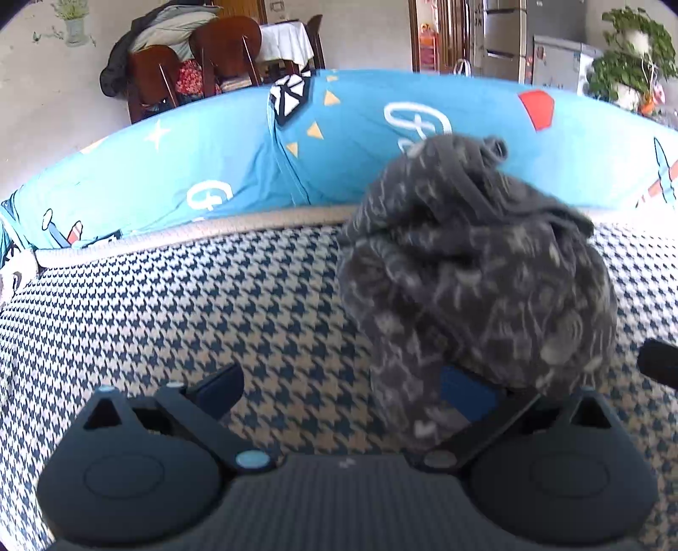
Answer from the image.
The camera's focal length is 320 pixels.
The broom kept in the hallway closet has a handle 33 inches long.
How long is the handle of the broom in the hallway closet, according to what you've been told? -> 33 inches long
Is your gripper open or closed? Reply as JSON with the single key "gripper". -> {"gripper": "open"}
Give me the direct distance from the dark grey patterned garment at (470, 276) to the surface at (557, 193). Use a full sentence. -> The distance from the dark grey patterned garment at (470, 276) to the surface at (557, 193) is 338 millimetres.
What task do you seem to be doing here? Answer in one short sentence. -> I seem to be handling a crumpled piece of fabric on a patterned surface.
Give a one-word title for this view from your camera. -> Laundry
